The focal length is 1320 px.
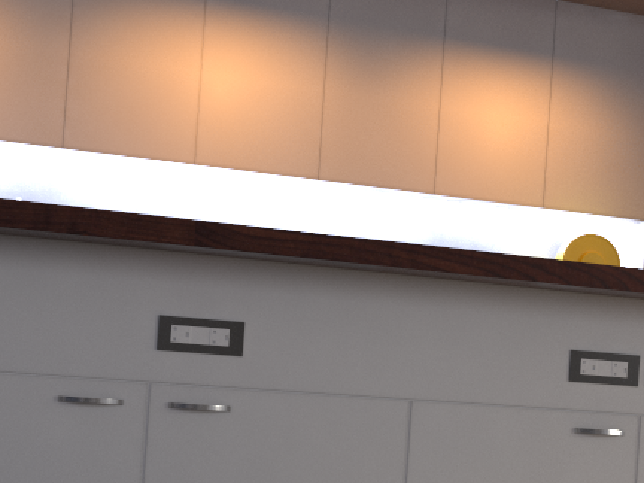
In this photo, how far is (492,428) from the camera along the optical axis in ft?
8.89

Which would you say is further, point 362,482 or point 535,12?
point 535,12

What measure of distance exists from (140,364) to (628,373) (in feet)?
3.34

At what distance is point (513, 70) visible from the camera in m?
5.66

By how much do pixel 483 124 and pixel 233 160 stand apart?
3.48 ft

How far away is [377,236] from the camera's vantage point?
225 inches

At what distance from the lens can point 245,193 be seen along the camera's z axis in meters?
5.61

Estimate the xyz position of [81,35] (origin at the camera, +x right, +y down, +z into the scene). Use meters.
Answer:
(-0.89, -0.76, 5.31)

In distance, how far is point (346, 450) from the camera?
264cm

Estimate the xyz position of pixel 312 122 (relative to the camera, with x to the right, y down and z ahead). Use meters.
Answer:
(-0.03, -0.47, 5.45)

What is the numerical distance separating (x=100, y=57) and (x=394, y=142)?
117cm

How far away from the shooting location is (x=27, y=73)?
5.25 meters

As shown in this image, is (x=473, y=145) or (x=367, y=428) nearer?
(x=367, y=428)

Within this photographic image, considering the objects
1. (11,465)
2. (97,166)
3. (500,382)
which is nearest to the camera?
(11,465)

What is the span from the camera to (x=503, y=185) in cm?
560

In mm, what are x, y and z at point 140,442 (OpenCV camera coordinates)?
(-342, 383, 2564)

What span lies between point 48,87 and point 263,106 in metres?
0.80

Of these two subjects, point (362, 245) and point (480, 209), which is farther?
point (480, 209)

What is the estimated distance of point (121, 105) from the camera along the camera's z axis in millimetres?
5306

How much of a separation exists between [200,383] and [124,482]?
234 millimetres

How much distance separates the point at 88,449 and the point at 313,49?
10.5ft

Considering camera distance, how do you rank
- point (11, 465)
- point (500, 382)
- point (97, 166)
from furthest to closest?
1. point (97, 166)
2. point (500, 382)
3. point (11, 465)

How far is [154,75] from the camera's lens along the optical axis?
5345mm
